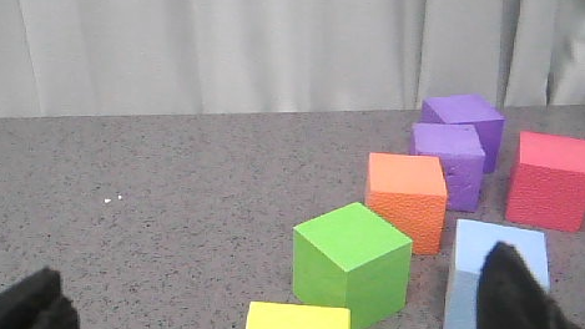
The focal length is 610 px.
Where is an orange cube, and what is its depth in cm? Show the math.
Location: (406, 186)
Edges: (366, 201), (446, 206)
Span in the image = √((446 − 366)² + (206 − 201)²) = 80 px
Actual span ≈ 6.2 cm
Distance = focal length × actual span ÷ span in the image = 610 × 6.2 ÷ 80 = 47.3 cm
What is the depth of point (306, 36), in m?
0.70
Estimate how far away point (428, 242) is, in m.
0.50
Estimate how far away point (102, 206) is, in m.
0.56
